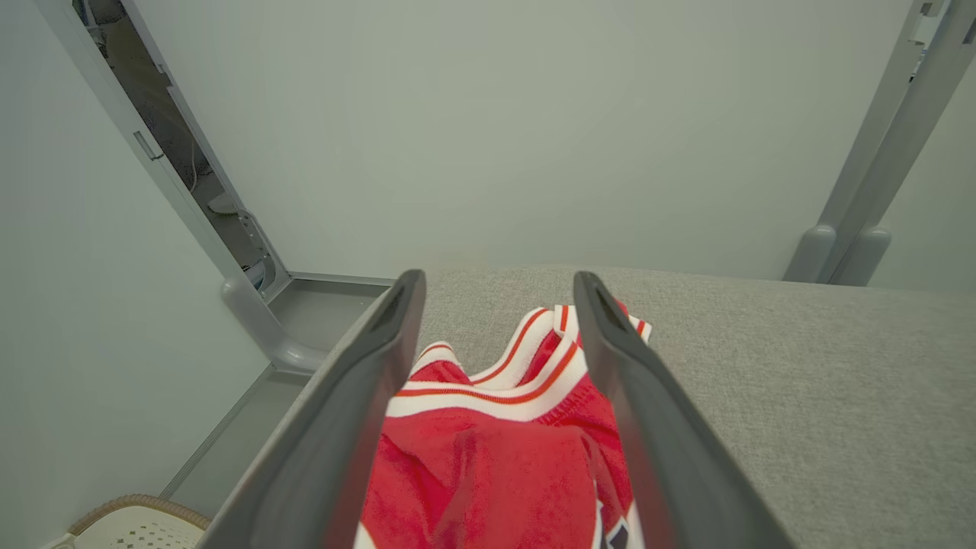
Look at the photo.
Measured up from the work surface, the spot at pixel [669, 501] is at 11.0 centimetres.
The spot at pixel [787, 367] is 0.0 centimetres above the work surface.
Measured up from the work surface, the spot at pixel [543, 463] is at 5.4 centimetres.
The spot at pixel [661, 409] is 11.2 centimetres above the work surface.
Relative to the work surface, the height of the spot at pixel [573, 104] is 6.2 centimetres.
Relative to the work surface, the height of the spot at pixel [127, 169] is 8.3 centimetres.
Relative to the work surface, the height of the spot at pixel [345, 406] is 11.8 centimetres.
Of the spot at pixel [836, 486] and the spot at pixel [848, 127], the spot at pixel [836, 486] is lower.
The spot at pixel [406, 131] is 3.9 centimetres above the work surface.
